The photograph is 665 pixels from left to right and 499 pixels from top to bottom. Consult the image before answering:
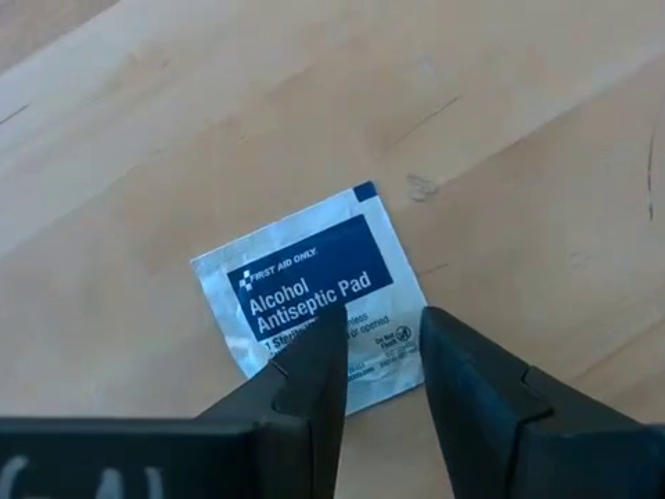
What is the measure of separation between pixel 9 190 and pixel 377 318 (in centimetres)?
11.7

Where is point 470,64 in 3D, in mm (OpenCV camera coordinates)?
(39, -53, 126)

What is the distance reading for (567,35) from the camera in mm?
124

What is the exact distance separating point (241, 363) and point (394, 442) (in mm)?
48

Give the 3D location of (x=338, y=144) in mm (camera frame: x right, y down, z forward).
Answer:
(2, -30, 129)

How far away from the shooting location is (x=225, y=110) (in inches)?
5.24

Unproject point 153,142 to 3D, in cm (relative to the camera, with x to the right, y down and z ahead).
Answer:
(-5.3, -3.2, 13.5)

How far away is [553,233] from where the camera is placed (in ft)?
0.398

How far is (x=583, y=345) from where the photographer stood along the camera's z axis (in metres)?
0.119

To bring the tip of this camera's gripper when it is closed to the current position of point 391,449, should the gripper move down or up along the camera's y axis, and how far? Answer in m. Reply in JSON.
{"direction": "down", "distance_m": 0.035}

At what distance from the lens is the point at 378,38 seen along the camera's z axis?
129 mm

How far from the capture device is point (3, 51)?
0.464ft

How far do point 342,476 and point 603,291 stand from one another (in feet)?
0.289

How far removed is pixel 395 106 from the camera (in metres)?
0.128

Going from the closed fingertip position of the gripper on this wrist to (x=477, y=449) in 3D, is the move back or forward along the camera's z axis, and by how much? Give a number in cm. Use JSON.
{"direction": "back", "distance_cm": 3.6}

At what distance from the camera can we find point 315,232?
0.415 ft

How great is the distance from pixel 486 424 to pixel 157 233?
0.104 meters

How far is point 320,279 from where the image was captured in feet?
0.410

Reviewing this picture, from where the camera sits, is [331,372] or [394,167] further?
[394,167]

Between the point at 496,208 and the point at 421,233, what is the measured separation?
0.86 inches

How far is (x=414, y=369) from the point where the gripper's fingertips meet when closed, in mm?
20

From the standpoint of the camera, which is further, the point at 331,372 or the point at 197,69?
the point at 197,69

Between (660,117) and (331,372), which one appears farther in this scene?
(660,117)

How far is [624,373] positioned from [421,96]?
0.310ft

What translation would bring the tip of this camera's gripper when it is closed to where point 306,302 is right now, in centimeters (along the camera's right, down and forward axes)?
(-2.2, -0.5, 1.6)
